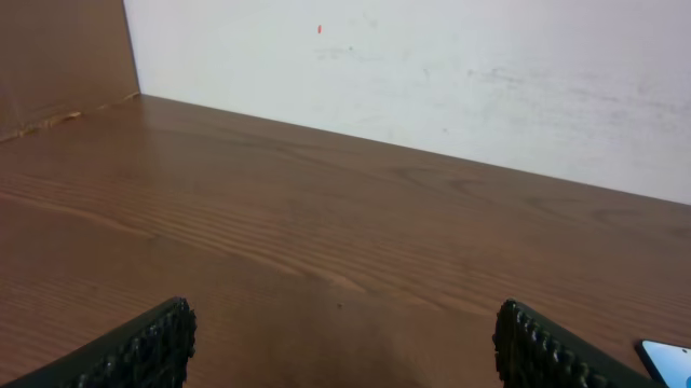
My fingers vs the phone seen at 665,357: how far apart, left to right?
26.5 centimetres right
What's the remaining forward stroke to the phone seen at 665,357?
13.1 centimetres
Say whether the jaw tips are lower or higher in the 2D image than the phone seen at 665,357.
higher
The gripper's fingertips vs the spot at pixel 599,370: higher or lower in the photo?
higher
